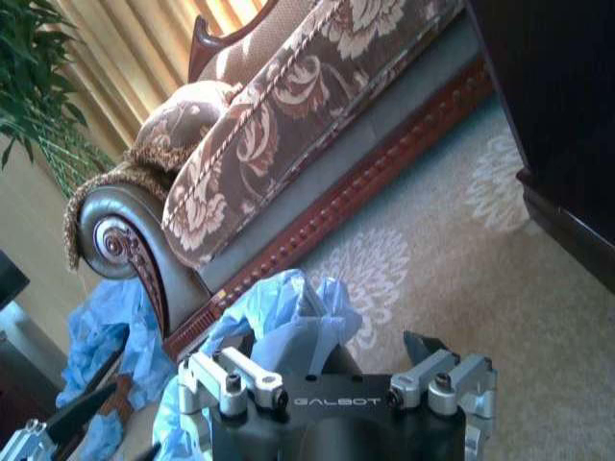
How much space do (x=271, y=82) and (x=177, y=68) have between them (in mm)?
1975

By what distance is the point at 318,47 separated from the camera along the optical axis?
0.756 m

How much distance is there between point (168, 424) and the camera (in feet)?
1.217

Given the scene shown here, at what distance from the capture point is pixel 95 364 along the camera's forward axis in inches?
56.89

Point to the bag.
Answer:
(287, 318)

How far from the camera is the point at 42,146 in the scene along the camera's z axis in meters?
1.771

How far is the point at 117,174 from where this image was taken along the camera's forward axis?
0.993 meters

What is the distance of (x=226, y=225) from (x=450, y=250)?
59.0cm

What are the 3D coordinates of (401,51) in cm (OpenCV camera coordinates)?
(21.1, -32.2, 72.7)

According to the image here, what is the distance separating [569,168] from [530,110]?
0.287 feet

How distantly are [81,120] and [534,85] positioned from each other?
96.30 inches

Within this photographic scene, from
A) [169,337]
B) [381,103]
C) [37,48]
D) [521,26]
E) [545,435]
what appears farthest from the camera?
[37,48]

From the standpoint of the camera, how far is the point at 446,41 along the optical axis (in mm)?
789

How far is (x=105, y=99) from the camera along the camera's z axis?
2474mm

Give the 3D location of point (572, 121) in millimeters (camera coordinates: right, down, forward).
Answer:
(417, -137, 496)

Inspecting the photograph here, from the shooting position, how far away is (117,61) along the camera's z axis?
2.364 metres

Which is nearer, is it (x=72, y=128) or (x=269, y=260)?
(x=269, y=260)

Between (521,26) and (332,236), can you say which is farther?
(332,236)
